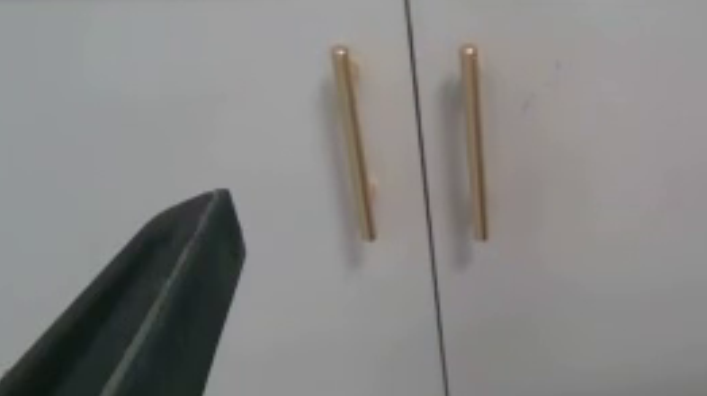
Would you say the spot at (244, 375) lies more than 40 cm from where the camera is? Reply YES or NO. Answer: YES
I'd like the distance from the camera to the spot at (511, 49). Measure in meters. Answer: 0.568 m
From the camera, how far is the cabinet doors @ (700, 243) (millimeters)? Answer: 631 mm
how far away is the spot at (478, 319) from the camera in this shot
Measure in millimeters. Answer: 702 mm
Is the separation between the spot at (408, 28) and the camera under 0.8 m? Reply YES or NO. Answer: YES
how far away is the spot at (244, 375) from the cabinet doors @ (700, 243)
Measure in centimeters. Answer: 39.4 cm
